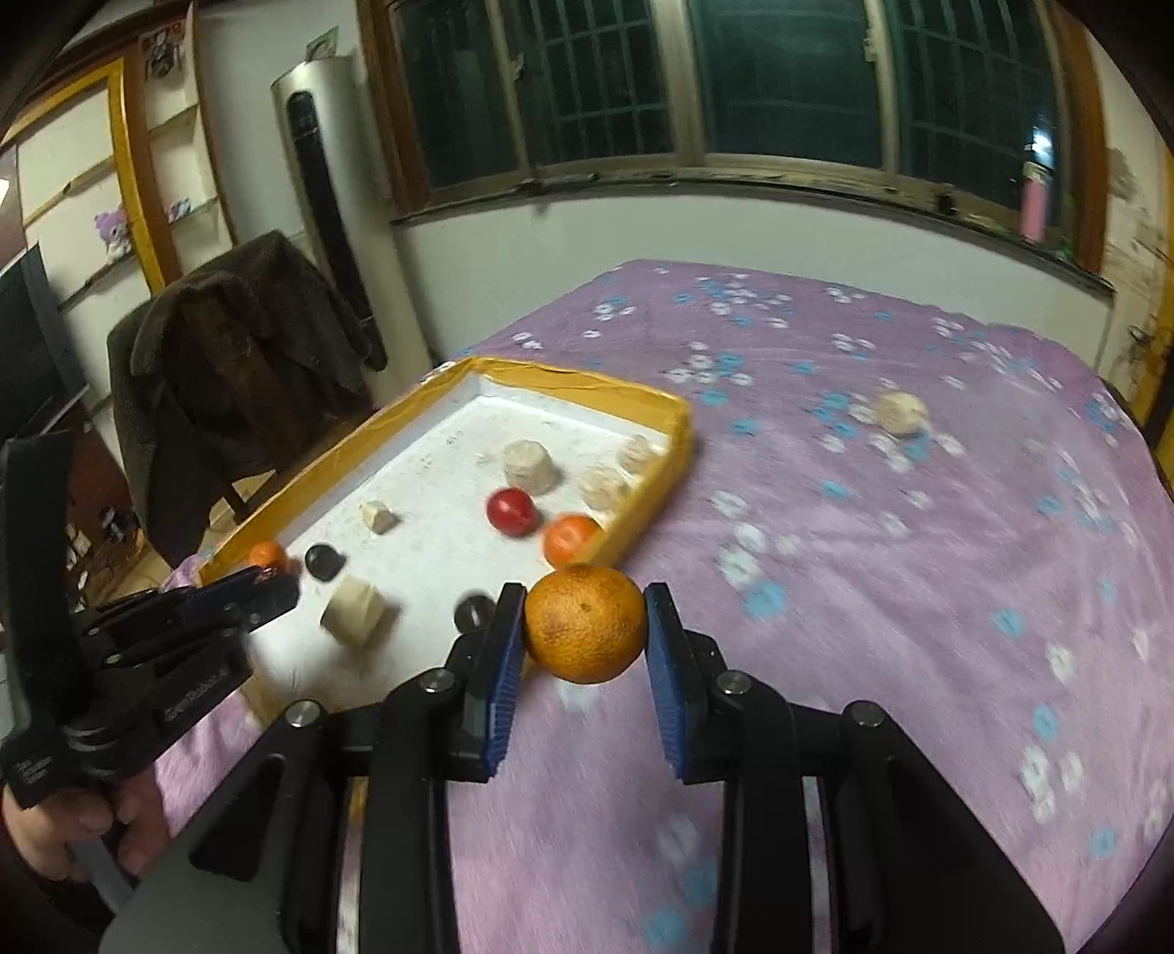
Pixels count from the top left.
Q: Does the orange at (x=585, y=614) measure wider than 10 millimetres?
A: Yes
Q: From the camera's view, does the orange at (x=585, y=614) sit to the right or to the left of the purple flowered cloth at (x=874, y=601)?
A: Left
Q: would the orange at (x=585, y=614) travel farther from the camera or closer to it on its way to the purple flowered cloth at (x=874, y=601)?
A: Farther
